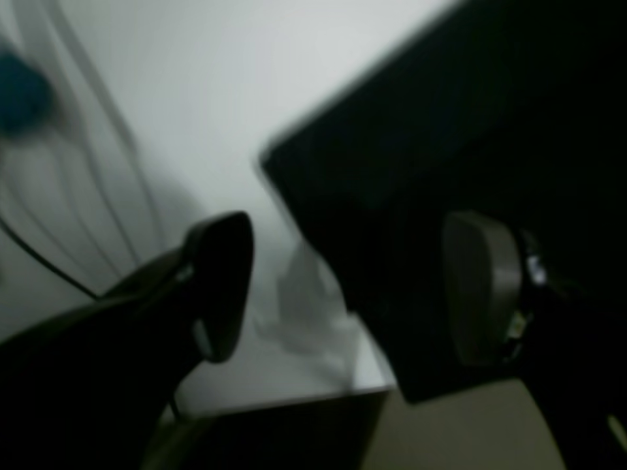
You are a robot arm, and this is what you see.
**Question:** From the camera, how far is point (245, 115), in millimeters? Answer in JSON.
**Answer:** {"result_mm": 207}

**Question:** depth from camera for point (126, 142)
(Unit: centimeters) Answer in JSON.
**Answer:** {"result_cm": 24.9}

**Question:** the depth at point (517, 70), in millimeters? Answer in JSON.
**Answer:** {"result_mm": 149}

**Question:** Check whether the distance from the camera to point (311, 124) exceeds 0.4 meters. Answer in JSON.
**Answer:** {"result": false}

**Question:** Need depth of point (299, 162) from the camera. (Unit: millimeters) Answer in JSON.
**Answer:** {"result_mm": 207}

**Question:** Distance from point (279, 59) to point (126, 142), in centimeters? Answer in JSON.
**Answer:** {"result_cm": 12.6}

